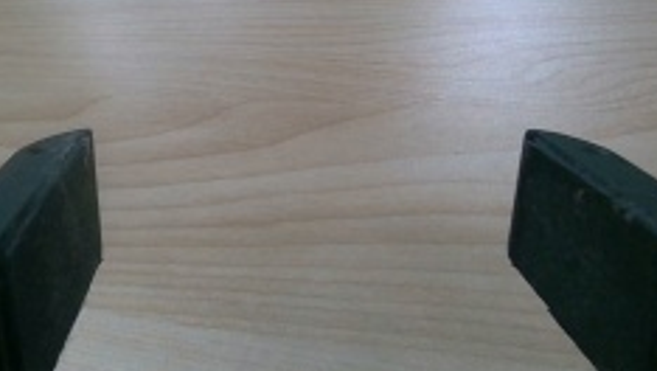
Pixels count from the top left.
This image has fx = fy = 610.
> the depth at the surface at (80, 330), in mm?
152 millimetres.
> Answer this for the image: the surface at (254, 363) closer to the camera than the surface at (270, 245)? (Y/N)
Y.
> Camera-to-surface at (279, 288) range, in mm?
157 millimetres.
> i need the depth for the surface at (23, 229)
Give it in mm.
68 millimetres.
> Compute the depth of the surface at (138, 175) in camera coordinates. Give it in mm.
189 millimetres.
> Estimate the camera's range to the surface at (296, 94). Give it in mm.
209 millimetres.
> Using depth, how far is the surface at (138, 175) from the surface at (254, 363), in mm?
77 millimetres.
